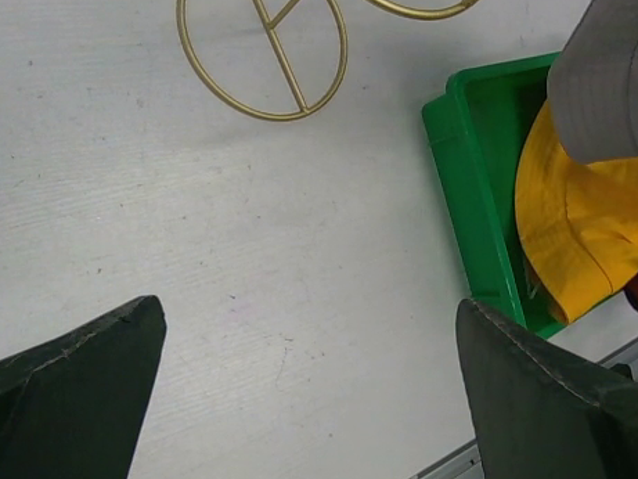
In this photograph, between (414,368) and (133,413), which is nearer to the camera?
(133,413)

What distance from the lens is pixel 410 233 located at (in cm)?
49.2

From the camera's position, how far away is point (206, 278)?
39.5 cm

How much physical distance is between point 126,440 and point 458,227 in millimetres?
422

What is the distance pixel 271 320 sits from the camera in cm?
41.9

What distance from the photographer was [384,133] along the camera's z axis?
0.485 metres

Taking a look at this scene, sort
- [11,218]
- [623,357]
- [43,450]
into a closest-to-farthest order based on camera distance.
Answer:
[43,450] → [11,218] → [623,357]

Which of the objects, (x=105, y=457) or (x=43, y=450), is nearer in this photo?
(x=43, y=450)

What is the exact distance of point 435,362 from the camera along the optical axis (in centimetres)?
49.5

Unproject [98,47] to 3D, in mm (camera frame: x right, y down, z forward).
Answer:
(-149, -130, 370)

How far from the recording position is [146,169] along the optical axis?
38.0cm

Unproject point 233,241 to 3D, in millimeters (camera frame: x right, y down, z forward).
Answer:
(-64, 2, 408)

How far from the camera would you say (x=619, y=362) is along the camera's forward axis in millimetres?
636

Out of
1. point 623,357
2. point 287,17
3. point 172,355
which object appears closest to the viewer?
point 172,355

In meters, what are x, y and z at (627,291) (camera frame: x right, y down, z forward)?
(0.303, 0.051, 0.524)

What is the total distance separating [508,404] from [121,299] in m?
0.310

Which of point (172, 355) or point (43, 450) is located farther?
point (172, 355)

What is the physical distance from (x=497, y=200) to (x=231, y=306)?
29.8 centimetres

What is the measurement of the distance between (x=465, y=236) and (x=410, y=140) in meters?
0.102

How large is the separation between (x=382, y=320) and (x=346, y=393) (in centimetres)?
7.0

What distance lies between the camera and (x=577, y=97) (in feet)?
1.267

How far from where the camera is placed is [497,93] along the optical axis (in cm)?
54.7

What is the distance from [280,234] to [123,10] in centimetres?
19.4
